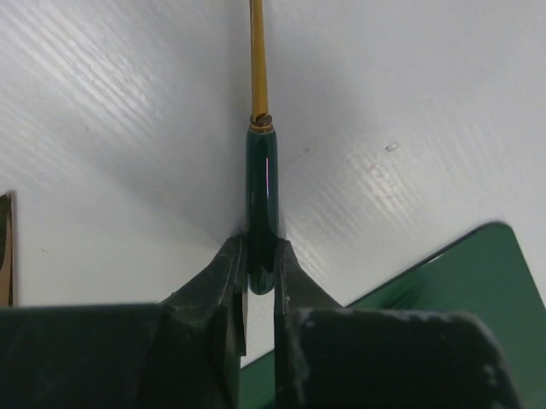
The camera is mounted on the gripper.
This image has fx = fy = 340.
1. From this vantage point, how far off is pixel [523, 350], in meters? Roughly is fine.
0.25 m
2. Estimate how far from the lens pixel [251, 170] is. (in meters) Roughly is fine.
0.12 m
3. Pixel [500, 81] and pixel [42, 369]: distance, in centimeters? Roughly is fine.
15 cm
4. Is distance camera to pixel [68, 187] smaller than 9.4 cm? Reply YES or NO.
NO
